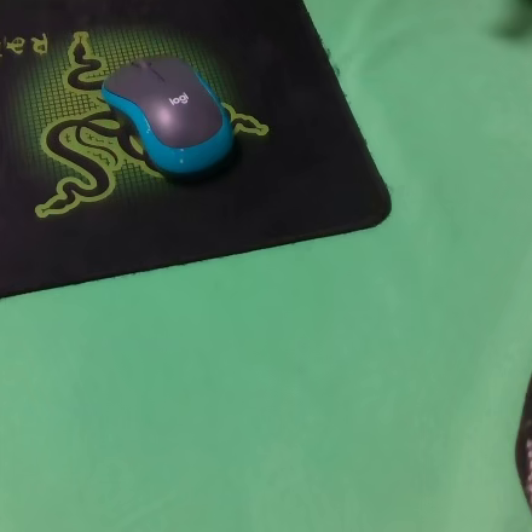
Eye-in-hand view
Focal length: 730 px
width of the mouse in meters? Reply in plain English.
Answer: The true width of the mouse is 0.051 m.
